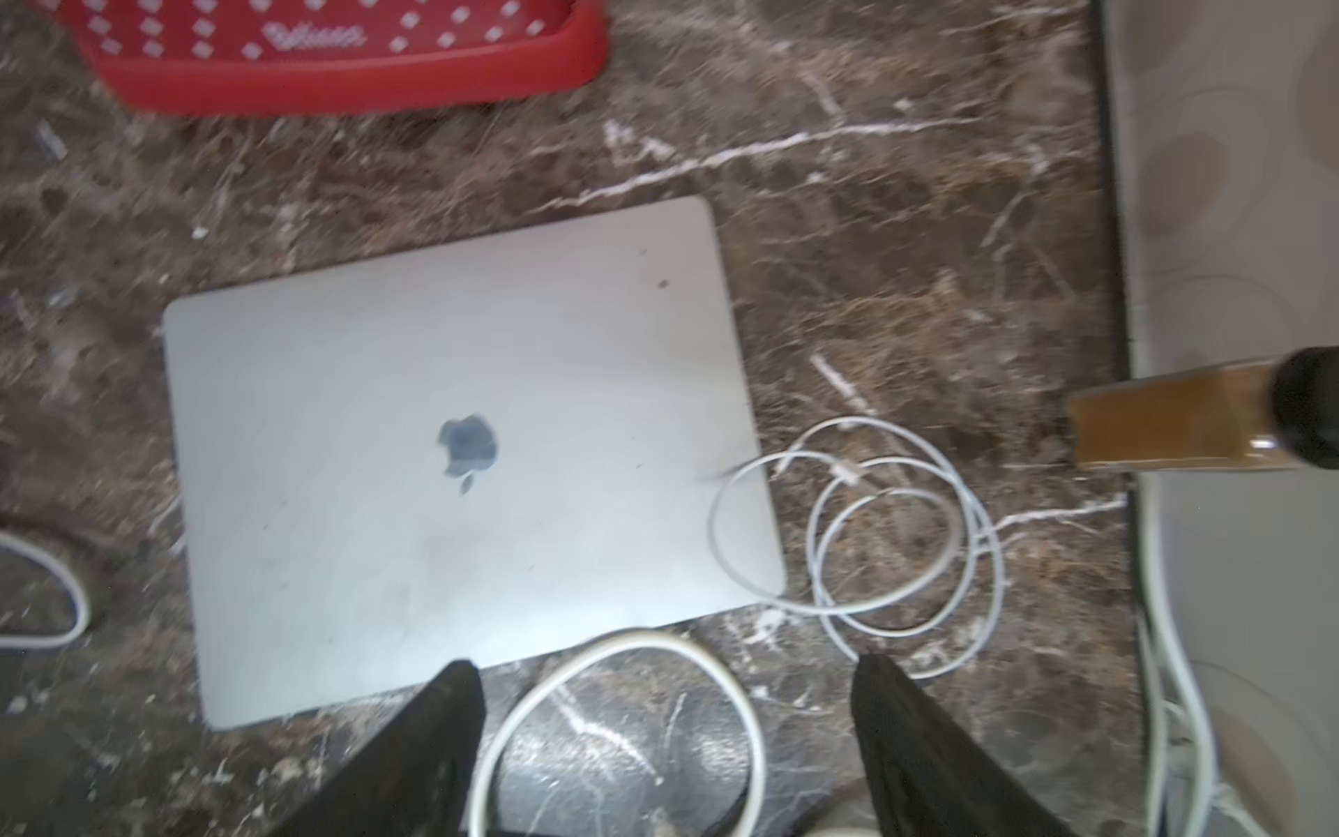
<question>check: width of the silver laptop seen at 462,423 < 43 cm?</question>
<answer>Yep</answer>
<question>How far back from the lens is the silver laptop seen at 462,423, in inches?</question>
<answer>Approx. 9.9 in</answer>
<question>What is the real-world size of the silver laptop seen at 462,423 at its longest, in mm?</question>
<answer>Approx. 302 mm</answer>
